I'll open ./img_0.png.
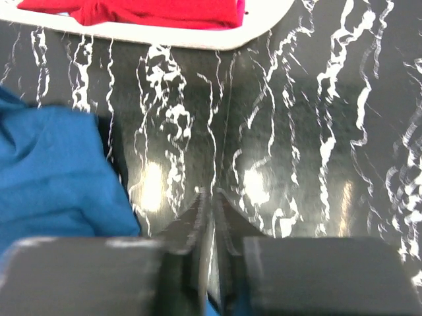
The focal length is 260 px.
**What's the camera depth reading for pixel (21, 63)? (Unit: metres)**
0.341 metres

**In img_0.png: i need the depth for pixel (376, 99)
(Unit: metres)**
0.311 metres

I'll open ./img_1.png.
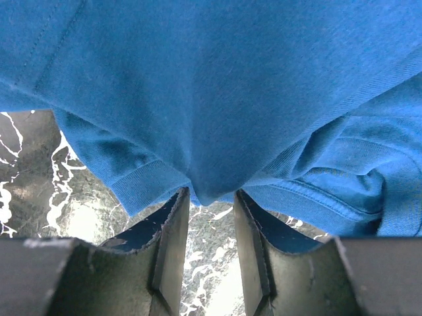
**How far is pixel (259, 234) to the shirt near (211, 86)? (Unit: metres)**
0.051 metres

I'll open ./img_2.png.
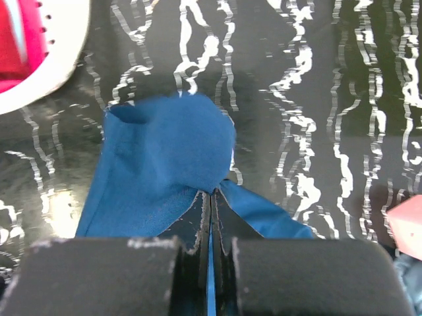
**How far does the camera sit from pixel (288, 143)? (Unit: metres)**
0.290 metres

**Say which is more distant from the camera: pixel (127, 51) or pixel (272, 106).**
Pixel (272, 106)

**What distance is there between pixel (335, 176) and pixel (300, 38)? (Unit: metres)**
0.164 metres

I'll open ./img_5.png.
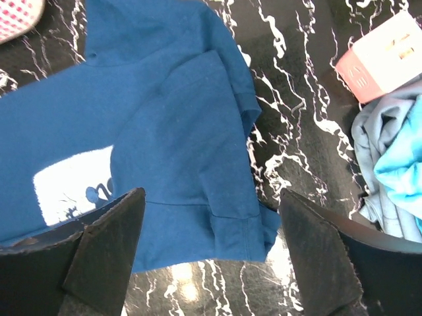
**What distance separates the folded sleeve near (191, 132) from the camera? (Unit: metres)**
0.319 metres

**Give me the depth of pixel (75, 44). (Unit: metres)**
0.350 metres

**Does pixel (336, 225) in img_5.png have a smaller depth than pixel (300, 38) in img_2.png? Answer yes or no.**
Yes

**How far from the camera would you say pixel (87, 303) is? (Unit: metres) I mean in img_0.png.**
0.029 metres

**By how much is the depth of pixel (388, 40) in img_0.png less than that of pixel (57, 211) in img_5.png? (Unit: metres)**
0.061 metres

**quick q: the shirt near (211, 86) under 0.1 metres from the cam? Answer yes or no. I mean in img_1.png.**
Yes

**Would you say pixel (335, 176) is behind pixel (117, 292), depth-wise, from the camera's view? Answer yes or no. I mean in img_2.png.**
Yes

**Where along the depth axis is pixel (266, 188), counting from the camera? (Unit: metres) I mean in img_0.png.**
0.325 metres

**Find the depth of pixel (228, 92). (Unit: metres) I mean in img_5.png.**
0.316 metres

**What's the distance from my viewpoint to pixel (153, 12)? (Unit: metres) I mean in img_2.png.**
0.248 metres

